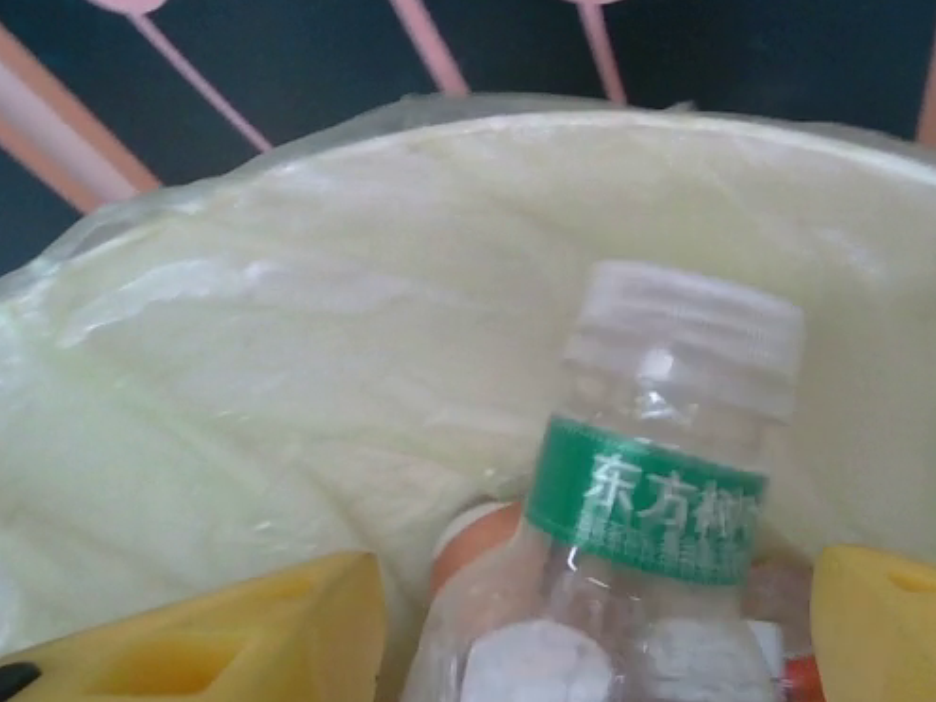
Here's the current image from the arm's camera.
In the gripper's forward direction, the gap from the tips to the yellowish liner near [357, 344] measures 7.4 centimetres.
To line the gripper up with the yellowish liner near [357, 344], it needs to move 5.1 centimetres to the left.
